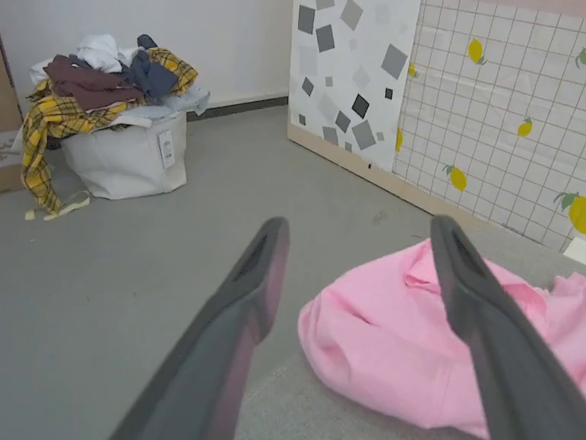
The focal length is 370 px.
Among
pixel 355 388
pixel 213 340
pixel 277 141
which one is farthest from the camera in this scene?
pixel 277 141

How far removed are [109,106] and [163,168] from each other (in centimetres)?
23.5

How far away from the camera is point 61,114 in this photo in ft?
3.194

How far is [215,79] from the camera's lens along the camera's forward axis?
1691 mm

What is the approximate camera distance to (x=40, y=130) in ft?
3.219

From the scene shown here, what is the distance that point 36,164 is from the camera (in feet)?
3.425

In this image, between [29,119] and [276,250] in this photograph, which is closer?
[276,250]

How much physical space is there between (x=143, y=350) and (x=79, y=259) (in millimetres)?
358

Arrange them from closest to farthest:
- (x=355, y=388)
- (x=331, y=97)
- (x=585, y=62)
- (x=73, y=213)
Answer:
(x=355, y=388) → (x=585, y=62) → (x=73, y=213) → (x=331, y=97)

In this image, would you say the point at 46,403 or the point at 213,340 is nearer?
the point at 213,340

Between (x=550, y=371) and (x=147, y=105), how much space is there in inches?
45.94

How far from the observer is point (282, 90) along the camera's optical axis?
1931mm

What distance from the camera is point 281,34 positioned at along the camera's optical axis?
5.659ft

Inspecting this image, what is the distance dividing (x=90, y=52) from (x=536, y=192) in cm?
119.2

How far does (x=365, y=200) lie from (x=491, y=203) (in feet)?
1.310

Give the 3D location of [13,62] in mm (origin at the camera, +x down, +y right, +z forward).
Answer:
(-502, -888, 1247)

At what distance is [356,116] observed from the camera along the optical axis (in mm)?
1228

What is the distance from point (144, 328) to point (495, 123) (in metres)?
0.949

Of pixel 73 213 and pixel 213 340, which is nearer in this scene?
pixel 213 340

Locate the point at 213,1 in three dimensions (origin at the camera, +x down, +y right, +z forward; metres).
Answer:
(-0.890, -0.322, 1.507)

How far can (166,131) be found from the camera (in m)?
1.128

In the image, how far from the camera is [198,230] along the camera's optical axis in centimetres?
109.4

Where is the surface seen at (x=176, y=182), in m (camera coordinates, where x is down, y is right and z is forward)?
(-0.127, -0.376, 1.264)
